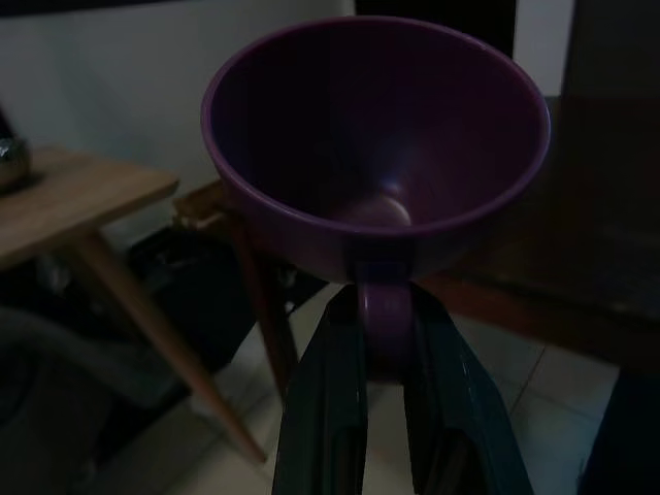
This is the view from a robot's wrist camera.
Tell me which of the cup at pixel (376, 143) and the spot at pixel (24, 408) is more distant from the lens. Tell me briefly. The spot at pixel (24, 408) is more distant.
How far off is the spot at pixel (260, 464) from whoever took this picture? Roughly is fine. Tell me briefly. The camera is 93 cm from the spot at pixel (260, 464).
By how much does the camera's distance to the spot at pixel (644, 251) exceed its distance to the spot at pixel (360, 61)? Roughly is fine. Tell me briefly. The spot at pixel (644, 251) is farther by 20 cm.
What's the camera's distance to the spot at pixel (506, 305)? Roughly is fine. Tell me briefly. 35 cm from the camera.
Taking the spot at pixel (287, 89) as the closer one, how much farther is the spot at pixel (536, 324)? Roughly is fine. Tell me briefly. 20 cm farther.
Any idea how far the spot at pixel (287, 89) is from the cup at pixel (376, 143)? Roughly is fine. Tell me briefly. 4 cm
